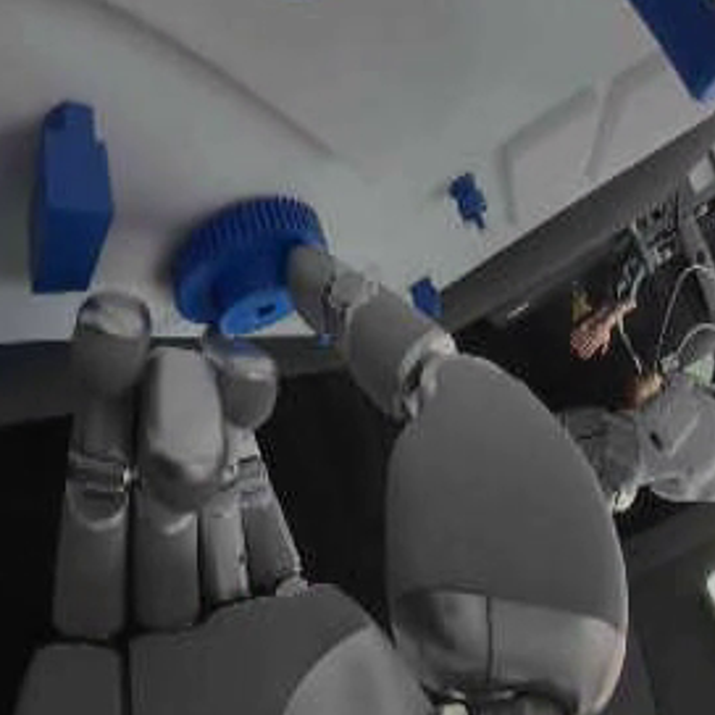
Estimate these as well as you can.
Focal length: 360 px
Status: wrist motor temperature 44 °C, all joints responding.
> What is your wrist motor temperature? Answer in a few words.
44 °C
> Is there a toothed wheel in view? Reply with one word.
Yes
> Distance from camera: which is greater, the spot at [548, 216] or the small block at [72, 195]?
the spot at [548, 216]
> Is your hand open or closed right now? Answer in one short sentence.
My hand is partly closed, with the fingers curled and the thumb bent towards them.
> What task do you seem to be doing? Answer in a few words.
Grasping a blue gear
